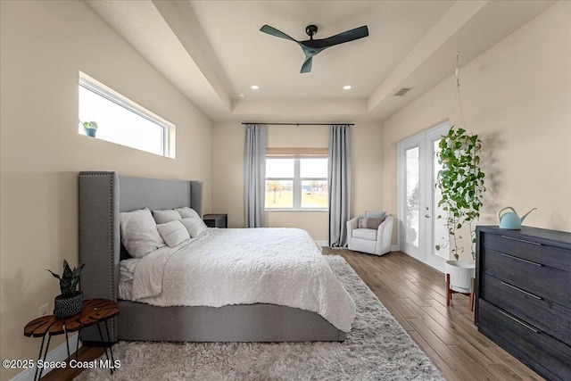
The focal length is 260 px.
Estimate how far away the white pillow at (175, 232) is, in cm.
260.0
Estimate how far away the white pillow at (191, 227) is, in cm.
314.3
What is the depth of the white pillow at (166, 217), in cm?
284.2
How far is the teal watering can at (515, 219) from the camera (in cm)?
207.0
